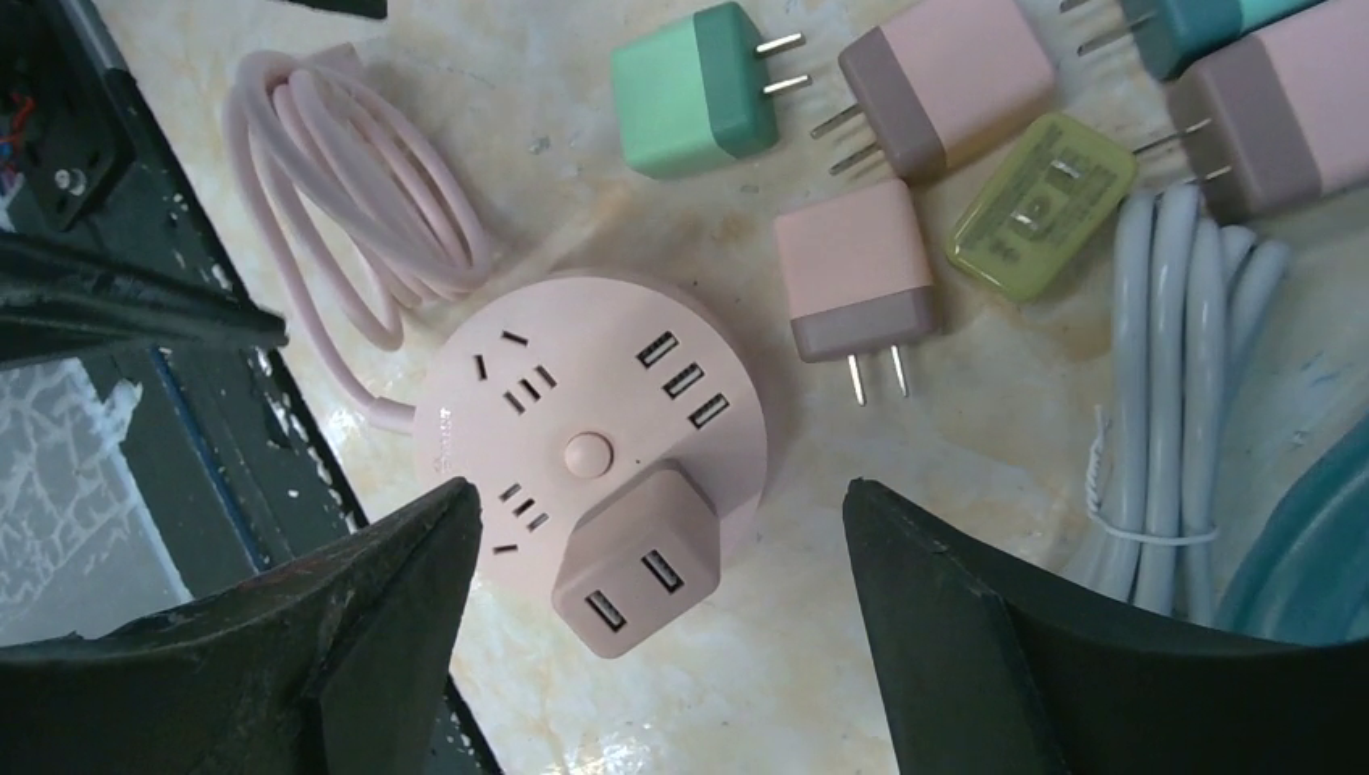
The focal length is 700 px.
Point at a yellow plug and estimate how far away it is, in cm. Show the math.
Pixel: (1063, 181)
Opposite edges: (995, 173), (1085, 240)
Span in the image = √((1085 - 995)² + (240 - 173)²) = 112 px
Actual span ≈ 2.6 cm
Depth = focal length · actual span / span in the image = 700 · 2.6 / 112 = 16.2 cm
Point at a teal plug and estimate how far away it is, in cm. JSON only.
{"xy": [696, 89], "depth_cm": 20.9}
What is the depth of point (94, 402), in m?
0.368
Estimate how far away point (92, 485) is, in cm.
37.4
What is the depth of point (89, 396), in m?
0.369
